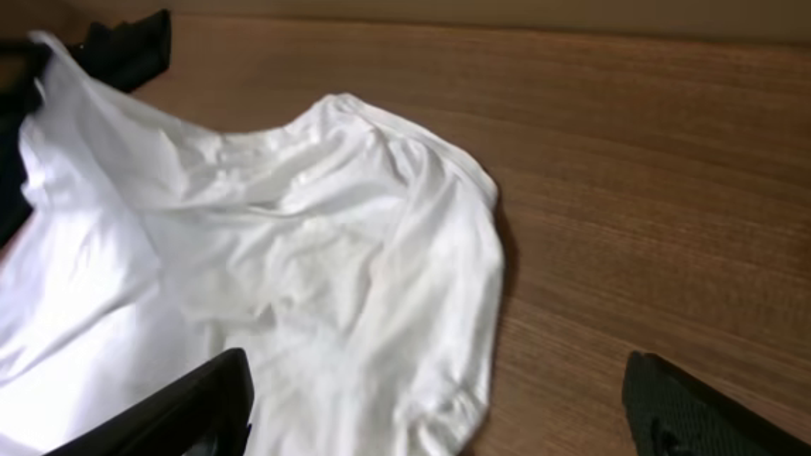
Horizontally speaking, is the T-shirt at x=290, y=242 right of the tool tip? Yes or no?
no
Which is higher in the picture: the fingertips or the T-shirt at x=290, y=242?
the T-shirt at x=290, y=242
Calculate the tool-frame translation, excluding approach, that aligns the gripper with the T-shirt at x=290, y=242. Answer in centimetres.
left by 13.4 centimetres, down by 11.7 centimetres
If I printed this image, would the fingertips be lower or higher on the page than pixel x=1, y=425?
higher
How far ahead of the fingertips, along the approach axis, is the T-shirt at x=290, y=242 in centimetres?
about 26.4 centimetres
